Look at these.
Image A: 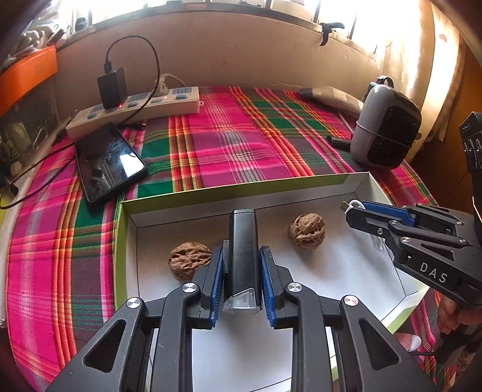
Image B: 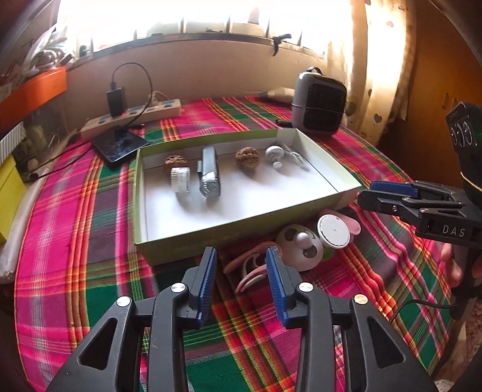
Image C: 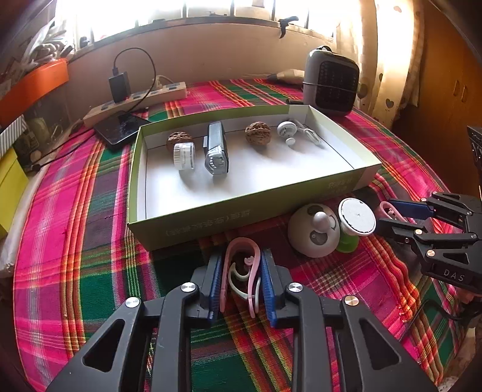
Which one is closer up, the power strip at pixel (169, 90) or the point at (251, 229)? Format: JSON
{"result": "point at (251, 229)"}

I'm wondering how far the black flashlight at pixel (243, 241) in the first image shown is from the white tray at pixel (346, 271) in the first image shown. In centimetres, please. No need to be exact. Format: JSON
{"result_cm": 10}

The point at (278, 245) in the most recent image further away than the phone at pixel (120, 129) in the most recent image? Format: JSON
{"result": false}

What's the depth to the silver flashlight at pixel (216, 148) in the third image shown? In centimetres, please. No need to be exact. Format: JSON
{"result_cm": 16}

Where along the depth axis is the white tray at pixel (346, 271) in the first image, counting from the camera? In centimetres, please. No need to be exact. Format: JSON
{"result_cm": 14}

